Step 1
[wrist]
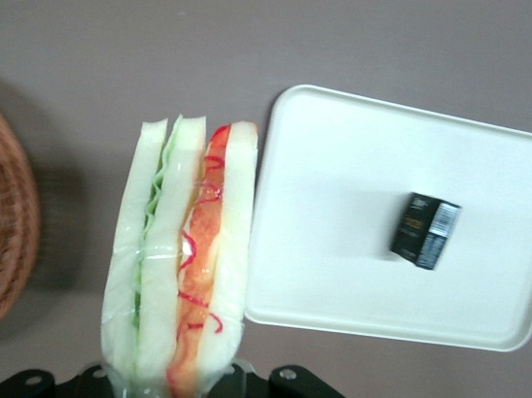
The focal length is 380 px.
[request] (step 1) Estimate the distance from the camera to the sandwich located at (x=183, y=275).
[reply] About 0.108 m
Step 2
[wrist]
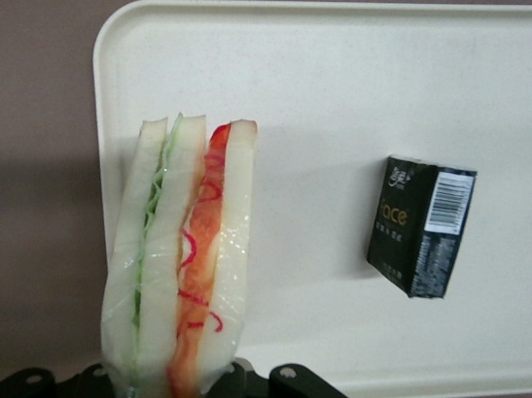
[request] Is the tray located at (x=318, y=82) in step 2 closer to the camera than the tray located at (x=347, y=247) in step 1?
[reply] Yes
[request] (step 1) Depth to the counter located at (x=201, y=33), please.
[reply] About 0.383 m
